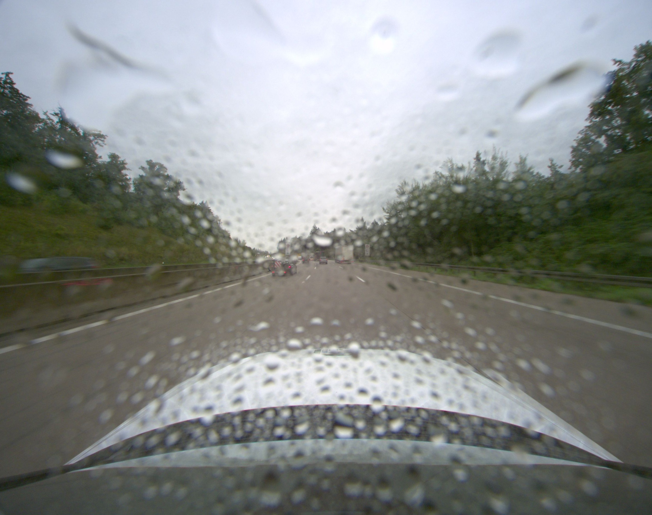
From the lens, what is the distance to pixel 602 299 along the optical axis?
7.84 meters

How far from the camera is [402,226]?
41.9m

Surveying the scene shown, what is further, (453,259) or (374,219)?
(374,219)

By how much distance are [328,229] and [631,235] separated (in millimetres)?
42151

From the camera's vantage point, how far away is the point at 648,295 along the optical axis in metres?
7.22

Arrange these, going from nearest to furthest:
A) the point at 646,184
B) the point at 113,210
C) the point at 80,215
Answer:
the point at 646,184 → the point at 80,215 → the point at 113,210

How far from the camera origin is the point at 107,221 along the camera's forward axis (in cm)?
4144

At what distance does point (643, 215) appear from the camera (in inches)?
486

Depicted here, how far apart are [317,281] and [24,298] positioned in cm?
1164

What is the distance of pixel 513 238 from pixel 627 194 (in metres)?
9.99

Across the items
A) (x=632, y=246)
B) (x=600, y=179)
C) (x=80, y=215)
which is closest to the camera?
(x=632, y=246)

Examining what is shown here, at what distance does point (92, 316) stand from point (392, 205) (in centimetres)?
4704

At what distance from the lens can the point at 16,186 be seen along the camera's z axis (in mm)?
31060

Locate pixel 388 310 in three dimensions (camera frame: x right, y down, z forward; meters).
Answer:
(1.63, 1.51, 6.91)

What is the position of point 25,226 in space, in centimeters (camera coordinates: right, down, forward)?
(-3639, -342, 2912)

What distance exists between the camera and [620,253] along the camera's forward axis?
11055mm

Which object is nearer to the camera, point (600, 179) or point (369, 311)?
point (369, 311)

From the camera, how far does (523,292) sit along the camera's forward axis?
980 centimetres

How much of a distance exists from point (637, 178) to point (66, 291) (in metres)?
25.5

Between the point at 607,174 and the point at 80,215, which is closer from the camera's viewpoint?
the point at 607,174

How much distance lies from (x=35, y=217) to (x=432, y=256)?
5283 cm

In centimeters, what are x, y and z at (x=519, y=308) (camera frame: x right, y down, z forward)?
(525, 144, 680)

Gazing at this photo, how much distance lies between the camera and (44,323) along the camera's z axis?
5796mm
